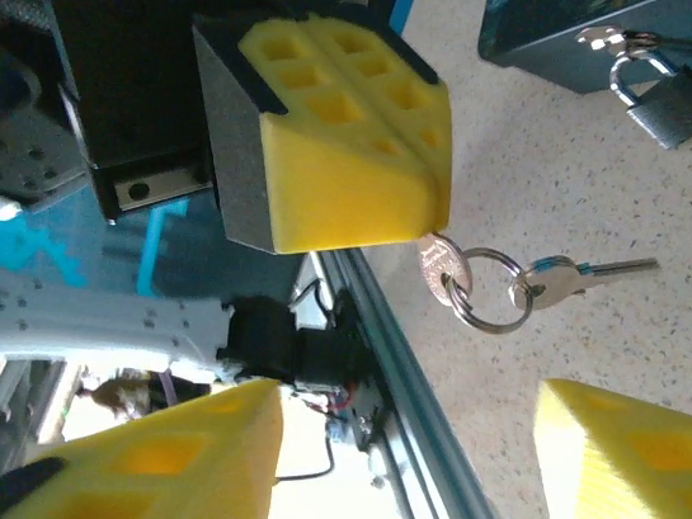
> If this photo were rotated 90 degrees clockwise, would the key at (442, 259) end up above or below the small dark padlock at (678, 107)?
(1) below (2) above
2
> Suppose the key at (442, 259) is to be moved into the small dark padlock at (678, 107)'s column of the photo. Is the needed shift toward the right?
(1) yes (2) no
1
> If a photographer sorted just the small dark padlock at (678, 107) and the key at (442, 259) into near and far layers, would the small dark padlock at (678, 107) go in the background or the foreground?
(1) the foreground (2) the background
2
> Under the convention that brightness falls off with distance from the lens in a depth image, which object shows up more dimly, the small dark padlock at (678, 107) or the key at (442, 259)?
(1) the small dark padlock (2) the key
1
